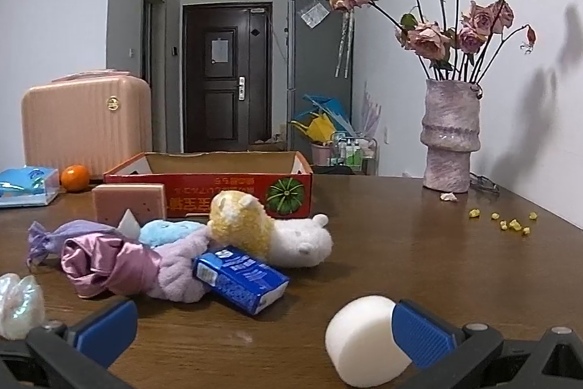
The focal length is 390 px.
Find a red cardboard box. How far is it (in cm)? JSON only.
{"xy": [278, 179], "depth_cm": 57.6}
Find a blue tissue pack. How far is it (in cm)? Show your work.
Pixel: (245, 281)
Opposite edges: (201, 255), (276, 300)
Span in the image = √((276 − 201)² + (300 − 255)²) = 87 px
Physical span ≈ 7.8 cm
Depth = focal length × physical span / span in the image = 390 × 7.8 / 87 = 35.0 cm
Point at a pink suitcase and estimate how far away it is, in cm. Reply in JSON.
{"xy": [90, 119], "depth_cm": 77.4}
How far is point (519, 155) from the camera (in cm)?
78.0
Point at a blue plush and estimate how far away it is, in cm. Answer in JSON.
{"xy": [160, 232], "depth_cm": 43.2}
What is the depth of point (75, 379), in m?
0.064
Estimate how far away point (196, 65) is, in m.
4.798
